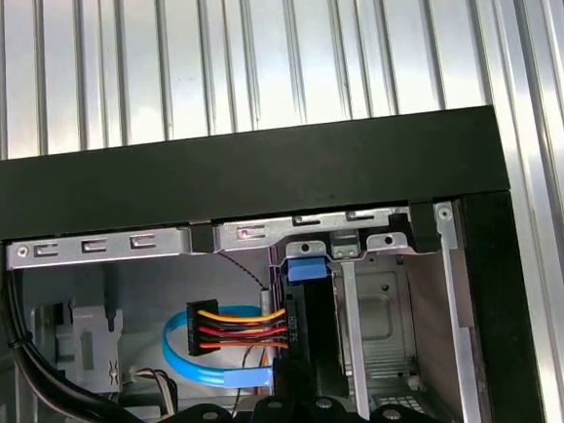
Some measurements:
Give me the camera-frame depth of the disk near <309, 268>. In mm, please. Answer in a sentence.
Measured from the camera, the disk near <309, 268> is 165 mm away.
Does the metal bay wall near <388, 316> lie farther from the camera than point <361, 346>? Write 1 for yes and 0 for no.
1
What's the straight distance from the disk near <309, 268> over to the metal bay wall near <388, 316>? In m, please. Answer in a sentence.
Between the disk near <309, 268> and the metal bay wall near <388, 316>, the distance is 0.178 m.
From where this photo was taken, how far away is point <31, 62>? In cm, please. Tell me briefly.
The distance between the lens and point <31, 62> is 35.9 cm.
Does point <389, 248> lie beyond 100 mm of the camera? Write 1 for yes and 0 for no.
1
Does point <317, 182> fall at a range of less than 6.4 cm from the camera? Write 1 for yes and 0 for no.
0
